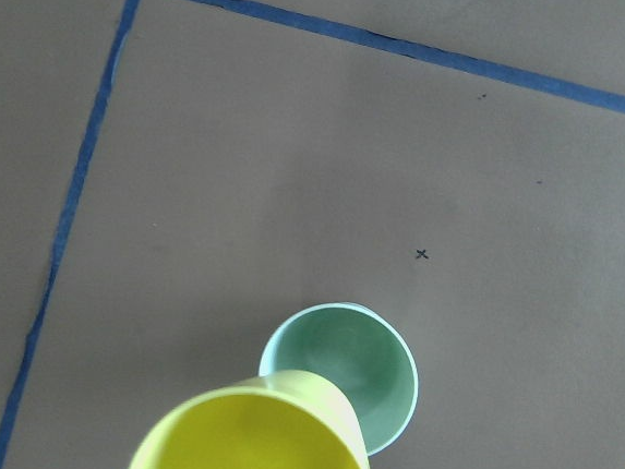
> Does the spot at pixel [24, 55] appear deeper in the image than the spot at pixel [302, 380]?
Yes
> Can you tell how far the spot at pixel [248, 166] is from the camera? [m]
Around 0.332 m
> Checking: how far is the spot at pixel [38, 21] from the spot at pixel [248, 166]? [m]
Around 0.178 m
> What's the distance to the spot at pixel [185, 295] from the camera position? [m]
Around 0.337 m
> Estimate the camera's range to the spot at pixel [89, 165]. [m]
Around 0.345 m
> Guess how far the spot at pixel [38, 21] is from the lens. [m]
Around 0.349 m
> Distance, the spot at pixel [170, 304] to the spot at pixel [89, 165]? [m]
Around 0.110 m
